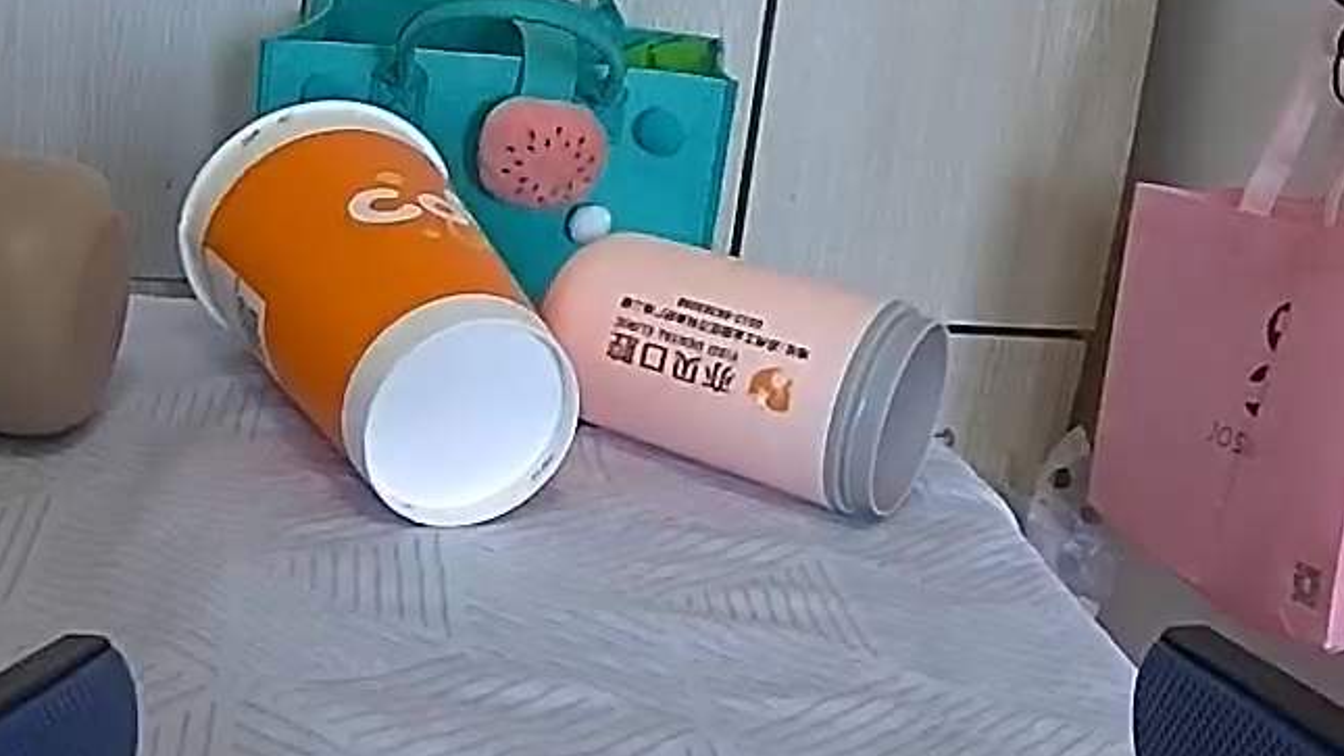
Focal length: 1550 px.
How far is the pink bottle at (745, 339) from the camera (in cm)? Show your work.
Physical size ≈ 5.7 cm
Edges: (712, 465), (765, 270)
Size in the image = √((765 − 712)² + (465 − 270)²) = 202 px
Depth = focal length × physical size ÷ size in the image = 1550 × 5.7 ÷ 202 = 43.7 cm
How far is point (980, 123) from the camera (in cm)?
124.6
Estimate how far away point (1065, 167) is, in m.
1.28
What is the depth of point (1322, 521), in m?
0.87
